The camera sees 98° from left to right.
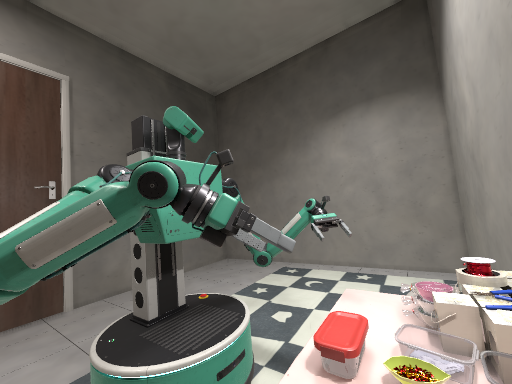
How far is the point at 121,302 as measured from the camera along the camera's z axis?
1.932m

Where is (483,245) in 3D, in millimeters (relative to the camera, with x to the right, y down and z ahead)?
(1429, 336, 1401)

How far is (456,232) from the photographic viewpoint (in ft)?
6.287

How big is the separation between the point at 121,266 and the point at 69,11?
7.817 feet

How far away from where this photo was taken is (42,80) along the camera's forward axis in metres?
1.886

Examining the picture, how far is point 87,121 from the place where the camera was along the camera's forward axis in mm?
2118

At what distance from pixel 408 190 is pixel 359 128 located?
79.0 centimetres

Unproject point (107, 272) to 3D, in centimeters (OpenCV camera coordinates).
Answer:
(-140.0, 75.9, 210.3)

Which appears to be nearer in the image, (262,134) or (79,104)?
(79,104)

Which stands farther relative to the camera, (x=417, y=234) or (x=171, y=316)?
(x=417, y=234)

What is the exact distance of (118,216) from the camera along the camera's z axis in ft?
1.028

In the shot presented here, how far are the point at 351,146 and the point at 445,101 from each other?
2.707 feet

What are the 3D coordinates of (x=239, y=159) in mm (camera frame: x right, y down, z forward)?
(-245, -483, 3317)

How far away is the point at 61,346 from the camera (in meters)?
1.301

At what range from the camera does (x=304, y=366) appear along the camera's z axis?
51.2 centimetres

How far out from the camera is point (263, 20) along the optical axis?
2267 mm

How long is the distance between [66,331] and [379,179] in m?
2.832

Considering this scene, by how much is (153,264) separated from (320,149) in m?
2.218

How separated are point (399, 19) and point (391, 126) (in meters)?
1.044

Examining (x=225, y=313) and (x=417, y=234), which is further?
(x=417, y=234)

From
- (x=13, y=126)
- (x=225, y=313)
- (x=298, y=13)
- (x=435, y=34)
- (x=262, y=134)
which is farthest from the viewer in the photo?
(x=262, y=134)

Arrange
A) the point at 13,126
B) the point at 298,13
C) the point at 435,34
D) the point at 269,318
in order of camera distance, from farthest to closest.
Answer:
1. the point at 298,13
2. the point at 435,34
3. the point at 13,126
4. the point at 269,318

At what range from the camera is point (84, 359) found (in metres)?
1.154
